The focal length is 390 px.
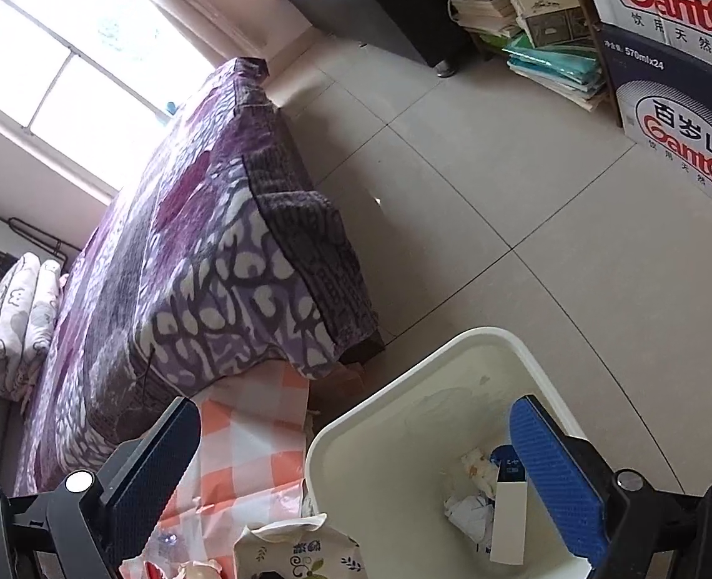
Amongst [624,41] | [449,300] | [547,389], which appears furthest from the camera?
[449,300]

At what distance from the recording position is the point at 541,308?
1.735ft

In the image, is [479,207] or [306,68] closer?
[479,207]

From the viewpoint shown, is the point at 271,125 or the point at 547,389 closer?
the point at 547,389

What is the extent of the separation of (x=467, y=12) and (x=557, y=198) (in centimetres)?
51.8

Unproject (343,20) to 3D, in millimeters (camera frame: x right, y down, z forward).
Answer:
(-49, -1011, 1191)

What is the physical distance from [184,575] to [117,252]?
836 millimetres

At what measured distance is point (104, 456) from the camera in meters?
0.633

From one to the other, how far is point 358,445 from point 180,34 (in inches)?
89.93

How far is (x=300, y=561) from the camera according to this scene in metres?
0.169

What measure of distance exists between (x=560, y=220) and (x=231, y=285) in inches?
20.27

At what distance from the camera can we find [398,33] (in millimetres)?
835

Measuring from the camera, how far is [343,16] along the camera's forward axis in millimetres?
1122

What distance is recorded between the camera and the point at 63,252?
7.432ft

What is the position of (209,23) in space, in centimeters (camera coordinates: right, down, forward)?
(-81.7, -148.8, 166.0)

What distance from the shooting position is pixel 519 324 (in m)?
0.542

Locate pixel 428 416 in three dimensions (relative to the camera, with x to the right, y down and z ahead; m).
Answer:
(0.071, 0.125, 0.359)

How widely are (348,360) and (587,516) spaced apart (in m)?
0.608

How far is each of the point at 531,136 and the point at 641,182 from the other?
10.08 inches

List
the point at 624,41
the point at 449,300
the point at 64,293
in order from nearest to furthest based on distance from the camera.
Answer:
the point at 624,41 < the point at 449,300 < the point at 64,293

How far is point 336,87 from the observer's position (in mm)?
1377

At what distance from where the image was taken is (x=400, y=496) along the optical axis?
396mm

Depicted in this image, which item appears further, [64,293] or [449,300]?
[64,293]
